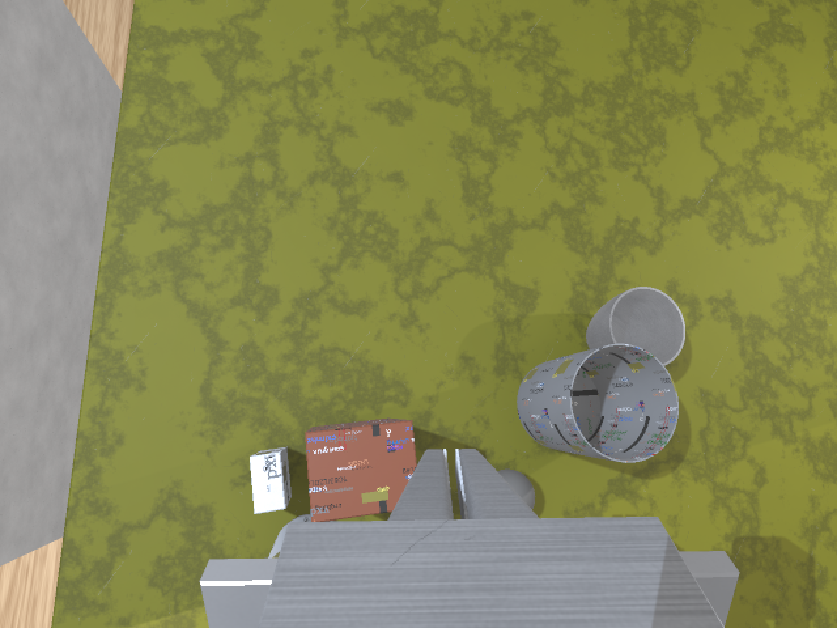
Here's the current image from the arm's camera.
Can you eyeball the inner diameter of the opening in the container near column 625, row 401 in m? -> 0.08 m
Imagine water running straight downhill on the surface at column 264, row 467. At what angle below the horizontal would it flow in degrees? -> 0°
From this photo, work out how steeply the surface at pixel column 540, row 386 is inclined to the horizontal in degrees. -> 89°
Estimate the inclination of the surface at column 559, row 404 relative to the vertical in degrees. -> 0°
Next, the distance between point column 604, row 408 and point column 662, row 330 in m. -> 0.08 m
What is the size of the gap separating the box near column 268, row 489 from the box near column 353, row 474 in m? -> 0.02 m
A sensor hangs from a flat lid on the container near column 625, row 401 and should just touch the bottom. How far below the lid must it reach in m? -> 0.10 m
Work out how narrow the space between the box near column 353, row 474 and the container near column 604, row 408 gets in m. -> 0.11 m
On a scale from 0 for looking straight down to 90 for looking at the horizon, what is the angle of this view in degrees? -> 14°
